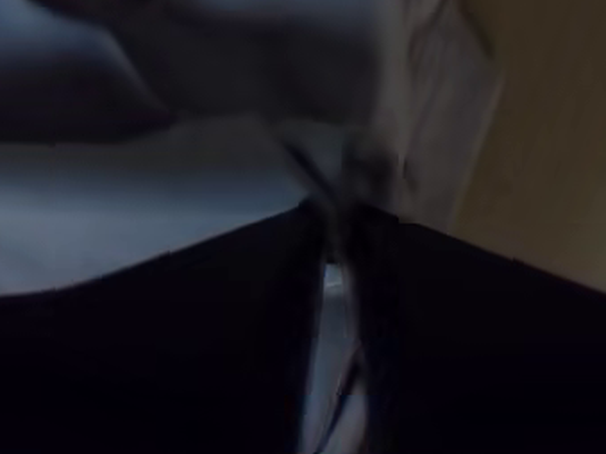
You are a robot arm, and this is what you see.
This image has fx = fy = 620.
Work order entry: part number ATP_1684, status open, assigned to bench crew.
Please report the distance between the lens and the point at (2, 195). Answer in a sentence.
Looking through the camera, the point at (2, 195) is about 15.5 centimetres away.
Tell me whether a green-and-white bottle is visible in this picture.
No, there isn't one.
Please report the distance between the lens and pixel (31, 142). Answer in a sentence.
Along the camera's viewing axis, pixel (31, 142) is 15.1 centimetres out.
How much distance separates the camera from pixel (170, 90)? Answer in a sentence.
The camera is separated from pixel (170, 90) by 13.8 centimetres.
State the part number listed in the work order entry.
ATP_1684
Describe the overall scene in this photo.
The photo is dark and blurry, with two black shapes, probably gripper fingers, coming in from the lower left and lower right and nearly meeting near the middle. Behind them is pale, bluish-grey material that looks like folded fabric, with darker shadowed areas at the top left. A plain brownish surface fills the right side.
